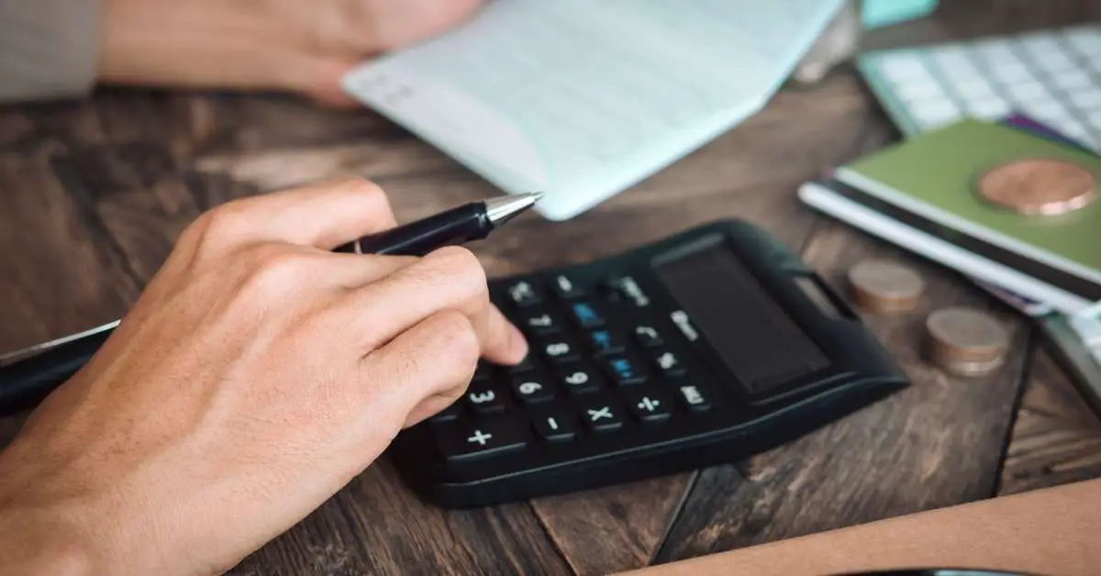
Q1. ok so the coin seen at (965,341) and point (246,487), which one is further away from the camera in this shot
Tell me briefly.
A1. The coin seen at (965,341) lies farther out.

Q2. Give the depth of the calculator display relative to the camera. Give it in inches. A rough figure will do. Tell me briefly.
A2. 19 inches, roughly.

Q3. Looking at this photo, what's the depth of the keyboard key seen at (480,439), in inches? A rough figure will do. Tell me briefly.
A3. It's roughly 17 inches from the lens.

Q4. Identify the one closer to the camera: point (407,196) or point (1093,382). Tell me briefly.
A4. Point (1093,382), by the look of it.

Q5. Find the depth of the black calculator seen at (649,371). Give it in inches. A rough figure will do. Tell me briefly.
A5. It's 18 inches away.

